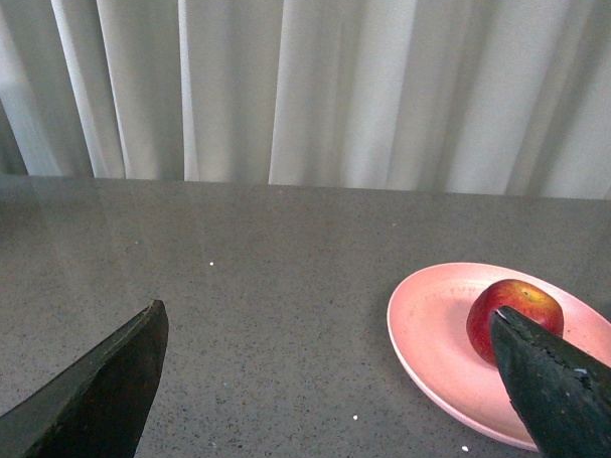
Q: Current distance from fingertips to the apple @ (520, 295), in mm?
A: 329 millimeters
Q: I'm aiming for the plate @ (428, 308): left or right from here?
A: Right
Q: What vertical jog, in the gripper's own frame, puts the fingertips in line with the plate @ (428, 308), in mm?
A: Down: 228 millimeters
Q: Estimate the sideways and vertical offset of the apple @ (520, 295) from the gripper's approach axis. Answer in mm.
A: Right: 201 millimeters / down: 159 millimeters
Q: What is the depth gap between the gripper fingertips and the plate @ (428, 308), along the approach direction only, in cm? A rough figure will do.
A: 27 centimeters
